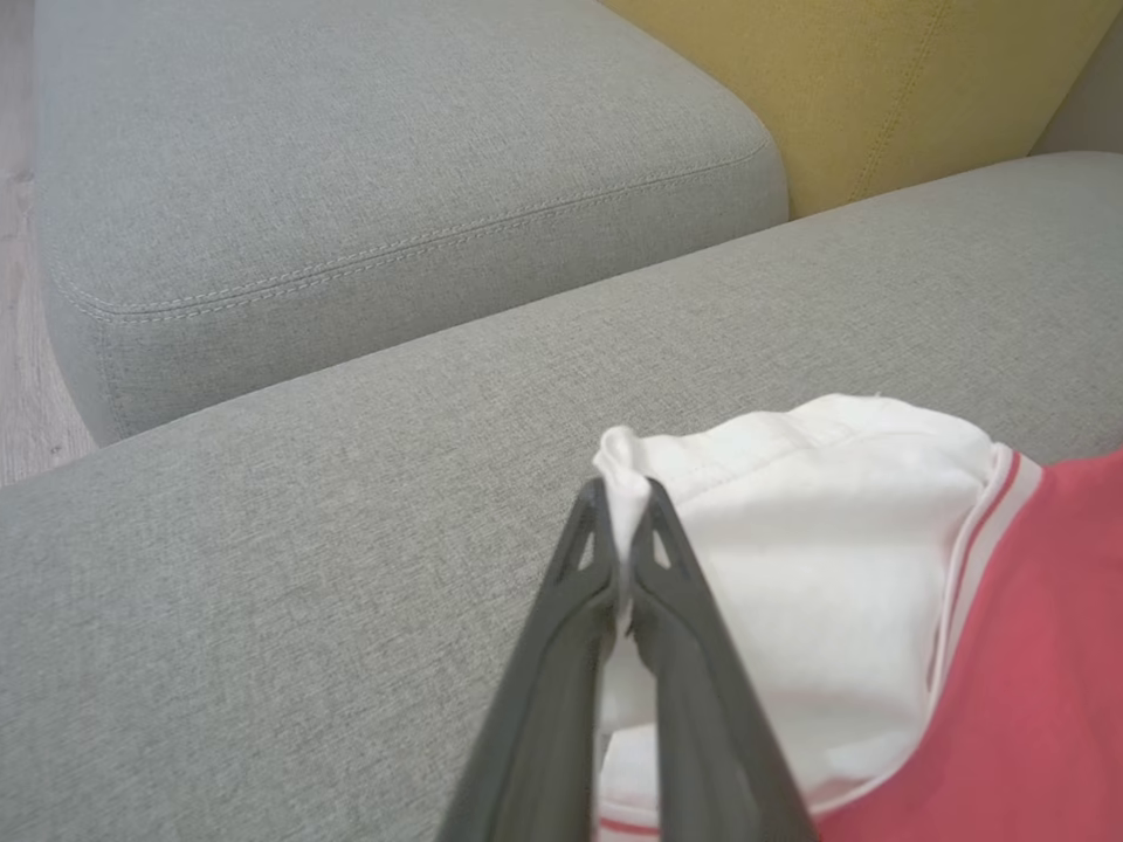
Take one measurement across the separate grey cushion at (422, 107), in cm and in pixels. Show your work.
True size ~ 51.2 cm
Edge pixels: (40, 233), (646, 35)
Size in pixels = sqrt((646 - 40)**2 + (233 - 35)**2) = 638 px
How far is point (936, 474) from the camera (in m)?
0.151
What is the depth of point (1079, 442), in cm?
22.9
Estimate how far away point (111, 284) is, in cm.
30.5
